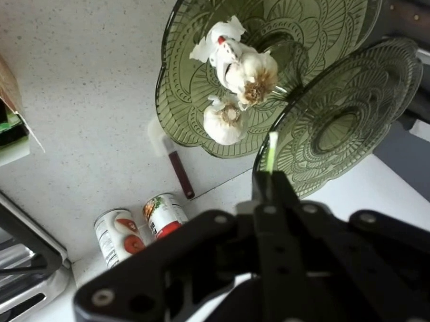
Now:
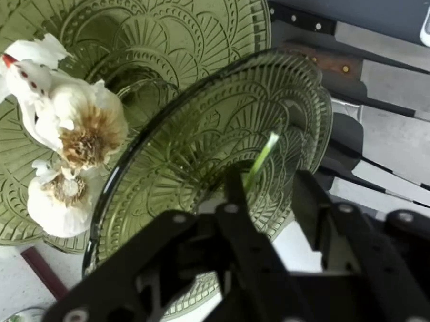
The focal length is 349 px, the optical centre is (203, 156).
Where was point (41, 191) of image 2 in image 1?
[214, 115]
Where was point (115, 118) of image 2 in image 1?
[273, 75]
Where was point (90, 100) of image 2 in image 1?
[263, 64]
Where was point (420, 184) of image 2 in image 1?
out of view
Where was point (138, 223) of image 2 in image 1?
[285, 139]
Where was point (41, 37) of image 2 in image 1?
[230, 19]
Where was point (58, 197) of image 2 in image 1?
[224, 119]
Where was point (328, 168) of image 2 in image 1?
[413, 112]
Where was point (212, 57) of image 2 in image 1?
[331, 21]
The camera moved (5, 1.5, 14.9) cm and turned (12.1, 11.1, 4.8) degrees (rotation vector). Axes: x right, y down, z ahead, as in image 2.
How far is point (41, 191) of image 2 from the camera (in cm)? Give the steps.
In image 1: (214, 115)
Lens distortion: small
Corrected for the turn = (214, 115) rotated by (-12.1, -11.1, -4.8) degrees = (145, 191)
Disparity in x = 145 - 41 = 104 px
Pixels from centre = 145 - 203 = -58 px
Depth = (focal length * move right - pixels from centre * move ahead) / disparity = (349 * 5 - (-58) * 14.9) / 104 = (1745 - (-864.2)) / 104 = 2609.2 / 104 = 25.1 cm
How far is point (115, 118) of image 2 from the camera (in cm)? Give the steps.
In image 1: (273, 75)
Lens distortion: small
Corrected for the turn = (273, 75) rotated by (-12.1, -11.1, -4.8) degrees = (200, 148)
Disparity in x = 200 - 115 = 85 px
Pixels from centre = 200 - 203 = -3 px
Depth = (focal length * move right - pixels from centre * move ahead) / disparity = (349 * 5 - (-3) * 14.9) / 85 = (1745 - (-44.7)) / 85 = 1789.7 / 85 = 21.1 cm
